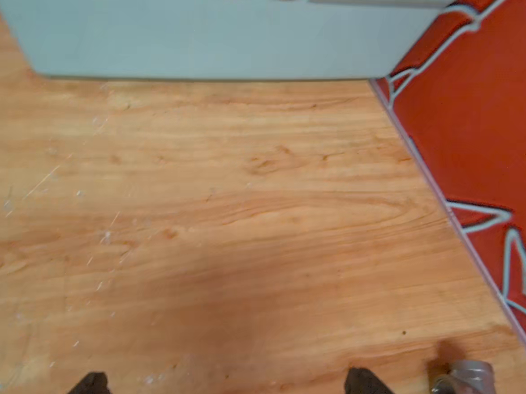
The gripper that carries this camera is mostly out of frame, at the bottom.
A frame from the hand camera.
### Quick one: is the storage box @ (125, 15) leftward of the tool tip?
Yes

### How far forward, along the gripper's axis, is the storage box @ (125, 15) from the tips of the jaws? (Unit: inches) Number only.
8.8

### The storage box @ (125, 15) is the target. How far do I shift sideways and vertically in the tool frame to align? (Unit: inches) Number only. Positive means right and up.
-3.4, 4.5

